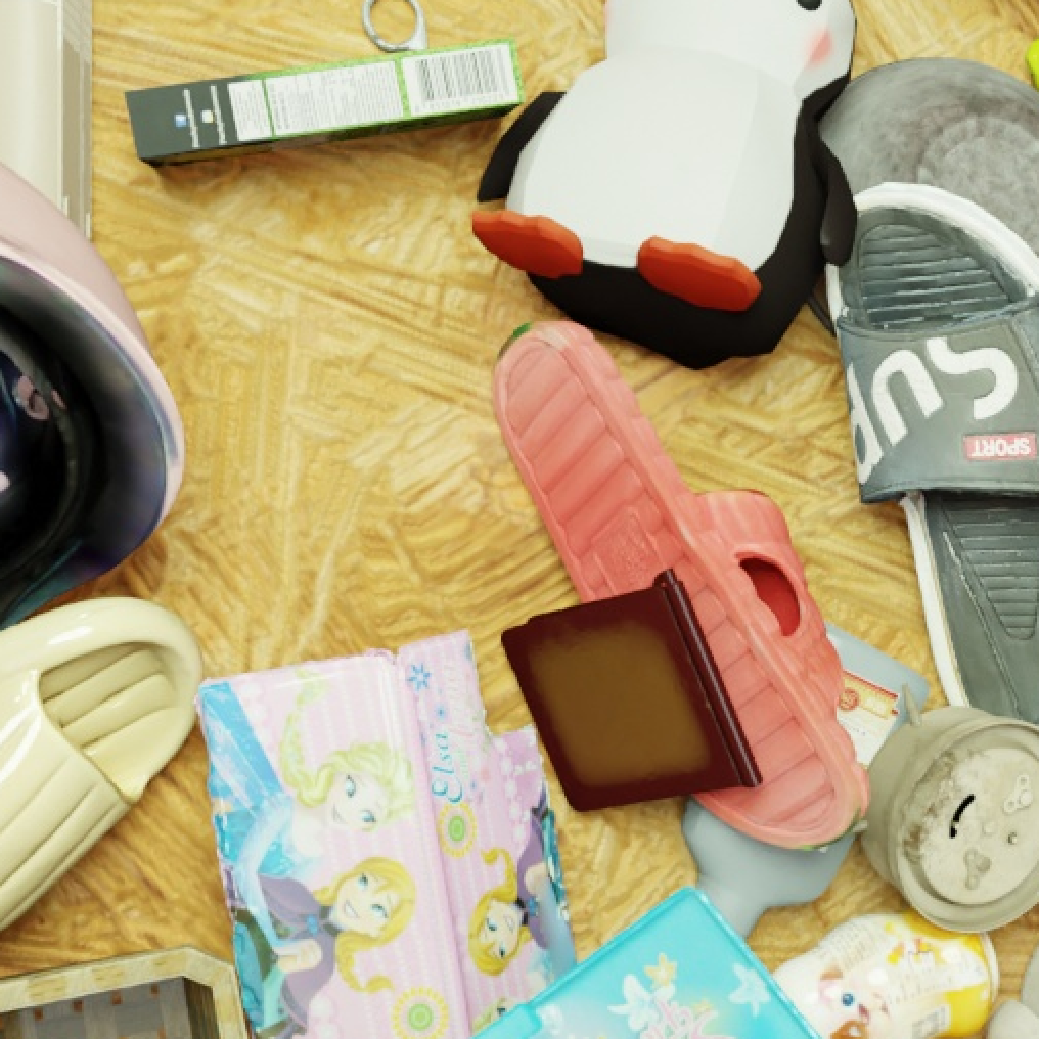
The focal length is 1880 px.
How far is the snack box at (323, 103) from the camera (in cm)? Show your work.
Edges: (132, 130), (518, 75)
Real span across the line of sight ≈ 15.6 cm
Apparent span = √((518 - 132)² + (130 - 75)²) = 390 px
Depth = focal length · real span / apparent span = 1880 · 15.6 / 390 = 75.2 cm
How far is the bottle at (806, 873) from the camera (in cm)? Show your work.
Edges: (902, 665), (711, 904)
Real span across the line of sight ≈ 13.4 cm
Apparent span = √((902 - 711)² + (904 - 665)²) = 306 px
Depth = focal length · real span / apparent span = 1880 · 13.4 / 306 = 82.3 cm
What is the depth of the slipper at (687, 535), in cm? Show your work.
Edges: (534, 321), (840, 837)
Real span across the line of sight ≈ 24.9 cm
Apparent span = √((840 - 534)² + (837 - 321)²) = 600 px
Depth = focal length · real span / apparent span = 1880 · 24.9 / 600 = 78.0 cm
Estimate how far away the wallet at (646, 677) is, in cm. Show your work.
Edges: (588, 602), (666, 798)
Real span across the line of sight ≈ 8.7 cm
Apparent span = √((666 - 588)² + (798 - 602)²) = 211 px
Depth = focal length · real span / apparent span = 1880 · 8.7 / 211 = 77.5 cm
